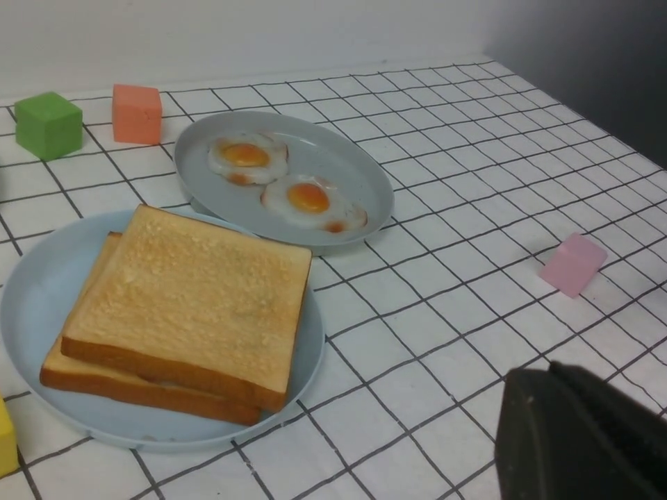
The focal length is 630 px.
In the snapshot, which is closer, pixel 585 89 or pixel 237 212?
pixel 237 212

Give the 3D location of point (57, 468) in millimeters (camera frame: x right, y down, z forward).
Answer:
(-131, 104, 292)

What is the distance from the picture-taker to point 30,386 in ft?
0.996

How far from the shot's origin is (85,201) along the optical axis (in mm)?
445

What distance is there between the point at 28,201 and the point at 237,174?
160mm

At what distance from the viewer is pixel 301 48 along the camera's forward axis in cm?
70.1

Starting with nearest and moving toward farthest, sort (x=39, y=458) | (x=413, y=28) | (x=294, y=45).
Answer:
(x=39, y=458) < (x=294, y=45) < (x=413, y=28)

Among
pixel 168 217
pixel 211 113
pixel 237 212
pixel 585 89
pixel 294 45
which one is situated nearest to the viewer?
pixel 168 217

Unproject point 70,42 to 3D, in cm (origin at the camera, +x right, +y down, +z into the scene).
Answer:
(-22.3, -17.7, 52.7)

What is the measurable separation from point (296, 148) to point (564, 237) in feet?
0.874

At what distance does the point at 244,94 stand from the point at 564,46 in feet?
2.155

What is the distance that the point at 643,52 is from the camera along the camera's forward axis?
126.5 cm

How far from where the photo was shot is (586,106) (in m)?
1.269

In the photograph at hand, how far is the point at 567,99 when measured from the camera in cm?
120.2

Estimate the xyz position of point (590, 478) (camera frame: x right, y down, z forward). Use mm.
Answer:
(31, 28, 78)

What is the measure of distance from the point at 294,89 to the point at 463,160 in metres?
0.201

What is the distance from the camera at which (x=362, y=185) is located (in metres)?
0.560

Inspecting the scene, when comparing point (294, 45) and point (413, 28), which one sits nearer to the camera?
point (294, 45)

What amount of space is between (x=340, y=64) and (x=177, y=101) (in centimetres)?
23.7

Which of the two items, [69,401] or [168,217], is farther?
[168,217]

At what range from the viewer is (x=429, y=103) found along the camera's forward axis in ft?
2.554

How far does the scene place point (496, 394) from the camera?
0.418m

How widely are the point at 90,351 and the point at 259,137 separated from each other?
30.6 cm
